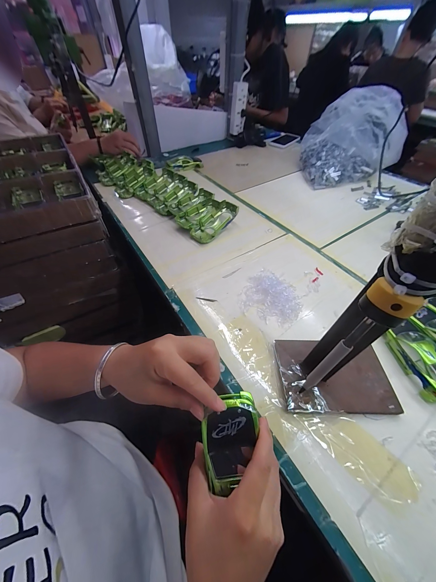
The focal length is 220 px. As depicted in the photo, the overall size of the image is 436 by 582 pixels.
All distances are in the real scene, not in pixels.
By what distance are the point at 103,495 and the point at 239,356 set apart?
24.7cm

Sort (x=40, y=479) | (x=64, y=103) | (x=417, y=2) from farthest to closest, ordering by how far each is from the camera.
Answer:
(x=417, y=2), (x=64, y=103), (x=40, y=479)

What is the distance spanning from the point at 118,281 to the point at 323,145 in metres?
0.80

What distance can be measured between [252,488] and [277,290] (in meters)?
0.29

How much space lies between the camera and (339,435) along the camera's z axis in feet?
0.88

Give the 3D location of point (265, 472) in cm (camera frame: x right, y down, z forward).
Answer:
(3.9, 14.7, 17.5)

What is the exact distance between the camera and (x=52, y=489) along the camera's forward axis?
0.716 feet

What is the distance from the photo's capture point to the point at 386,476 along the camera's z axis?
0.800 ft

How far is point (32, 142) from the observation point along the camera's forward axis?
24.76 inches

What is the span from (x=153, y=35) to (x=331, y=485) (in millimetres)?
2245

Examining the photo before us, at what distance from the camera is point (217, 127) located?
0.91 metres

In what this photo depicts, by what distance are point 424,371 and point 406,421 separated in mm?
71

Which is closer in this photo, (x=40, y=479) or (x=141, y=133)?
(x=40, y=479)

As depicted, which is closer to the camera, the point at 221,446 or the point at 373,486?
the point at 221,446

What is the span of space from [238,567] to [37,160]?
841 millimetres

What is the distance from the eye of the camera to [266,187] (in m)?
0.70

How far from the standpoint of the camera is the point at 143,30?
4.503 ft

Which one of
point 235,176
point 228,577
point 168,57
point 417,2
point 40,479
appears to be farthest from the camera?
point 417,2

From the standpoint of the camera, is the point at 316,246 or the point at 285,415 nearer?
the point at 285,415

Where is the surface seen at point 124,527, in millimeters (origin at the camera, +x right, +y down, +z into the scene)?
(-118, 298, 273)

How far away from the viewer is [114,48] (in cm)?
157.5

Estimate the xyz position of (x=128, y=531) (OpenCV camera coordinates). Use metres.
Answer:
(-0.113, 0.304, 0.274)

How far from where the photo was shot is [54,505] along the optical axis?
21.0 cm
